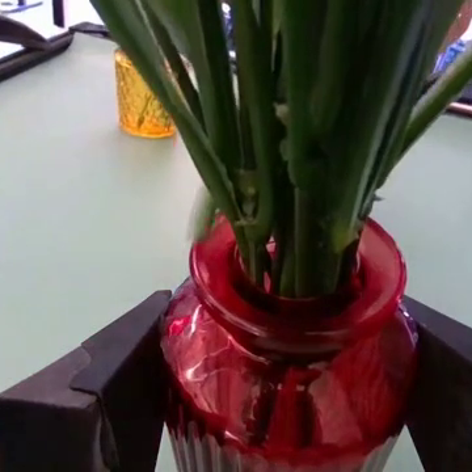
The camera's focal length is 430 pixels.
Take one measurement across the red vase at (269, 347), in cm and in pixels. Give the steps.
True size ≈ 5.0 cm
Edge pixels: (163, 348), (414, 346)
Size in the image = √((414 - 163)² + (348 - 346)²) = 251 px
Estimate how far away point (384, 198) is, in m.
0.424
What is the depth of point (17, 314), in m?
0.232
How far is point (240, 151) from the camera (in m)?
0.064
